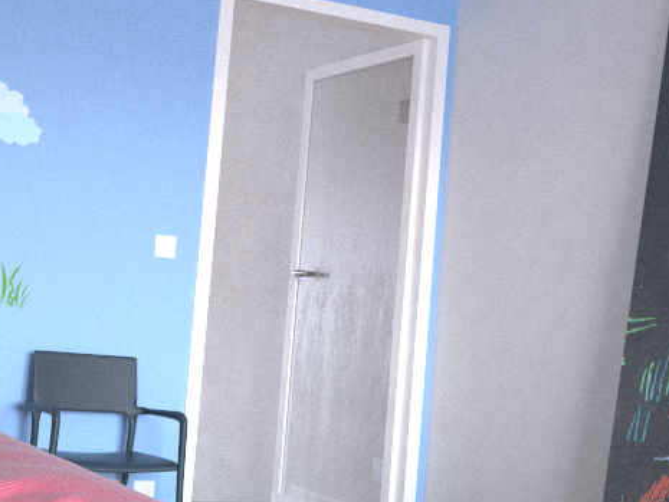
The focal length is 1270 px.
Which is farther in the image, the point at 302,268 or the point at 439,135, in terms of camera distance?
the point at 302,268

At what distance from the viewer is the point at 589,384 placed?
4.40 meters

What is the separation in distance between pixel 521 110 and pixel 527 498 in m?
1.44

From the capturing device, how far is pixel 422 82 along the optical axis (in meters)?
5.33

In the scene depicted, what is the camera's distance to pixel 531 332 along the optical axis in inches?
185

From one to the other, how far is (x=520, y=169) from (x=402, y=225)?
2.13 feet

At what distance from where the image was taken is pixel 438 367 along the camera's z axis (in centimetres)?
520

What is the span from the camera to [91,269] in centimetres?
456

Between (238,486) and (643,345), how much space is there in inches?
128

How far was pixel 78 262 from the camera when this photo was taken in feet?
14.9

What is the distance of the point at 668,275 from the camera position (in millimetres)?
3955

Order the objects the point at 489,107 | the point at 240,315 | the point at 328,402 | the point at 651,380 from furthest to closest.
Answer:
the point at 240,315
the point at 328,402
the point at 489,107
the point at 651,380

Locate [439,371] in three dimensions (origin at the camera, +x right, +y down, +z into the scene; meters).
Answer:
(0.42, 0.49, 5.19)

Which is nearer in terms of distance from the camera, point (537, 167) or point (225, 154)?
point (537, 167)

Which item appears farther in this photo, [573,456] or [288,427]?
[288,427]

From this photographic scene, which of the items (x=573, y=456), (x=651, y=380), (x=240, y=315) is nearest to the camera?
(x=651, y=380)

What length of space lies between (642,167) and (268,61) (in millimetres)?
3092

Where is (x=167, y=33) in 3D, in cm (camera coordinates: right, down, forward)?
(-62, -81, 472)

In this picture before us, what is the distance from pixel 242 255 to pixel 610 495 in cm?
337

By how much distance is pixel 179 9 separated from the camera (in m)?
4.75

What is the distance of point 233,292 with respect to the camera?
277 inches

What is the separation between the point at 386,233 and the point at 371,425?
0.81m

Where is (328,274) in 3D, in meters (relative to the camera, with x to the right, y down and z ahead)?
(-0.03, 0.10, 5.78)
